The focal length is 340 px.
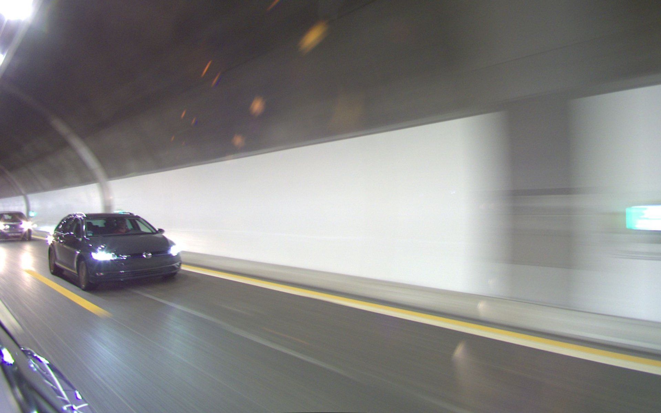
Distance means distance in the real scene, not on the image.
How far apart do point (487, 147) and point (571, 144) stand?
46.2 inches

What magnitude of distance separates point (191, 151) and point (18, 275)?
567 cm

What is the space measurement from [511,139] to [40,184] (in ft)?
107

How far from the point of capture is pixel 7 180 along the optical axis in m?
32.1

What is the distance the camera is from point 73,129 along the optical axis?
1654cm

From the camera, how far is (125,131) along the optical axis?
1388 centimetres

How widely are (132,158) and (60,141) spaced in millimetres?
6896

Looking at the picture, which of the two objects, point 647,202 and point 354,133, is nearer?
point 647,202

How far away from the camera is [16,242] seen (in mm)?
18071

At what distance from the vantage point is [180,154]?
12.3 m

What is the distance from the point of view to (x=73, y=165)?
19874 mm

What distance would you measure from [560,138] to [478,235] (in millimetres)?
1913

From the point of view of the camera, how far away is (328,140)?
8.03 m

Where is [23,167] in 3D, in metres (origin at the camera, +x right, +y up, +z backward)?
(-23.08, 2.84, -26.27)

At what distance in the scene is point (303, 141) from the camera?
853 cm

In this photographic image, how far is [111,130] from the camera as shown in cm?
1441

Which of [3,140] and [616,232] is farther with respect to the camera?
[3,140]

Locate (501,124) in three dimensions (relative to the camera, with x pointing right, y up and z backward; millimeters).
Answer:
(2897, 1303, -5653)

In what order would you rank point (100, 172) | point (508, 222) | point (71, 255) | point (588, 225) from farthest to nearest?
1. point (100, 172)
2. point (71, 255)
3. point (508, 222)
4. point (588, 225)

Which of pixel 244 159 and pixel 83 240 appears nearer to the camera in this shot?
pixel 83 240

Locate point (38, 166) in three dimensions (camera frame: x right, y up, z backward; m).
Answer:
(-20.03, 2.62, -23.96)

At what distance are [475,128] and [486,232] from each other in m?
1.74

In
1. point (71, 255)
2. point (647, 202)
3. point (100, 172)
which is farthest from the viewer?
point (100, 172)
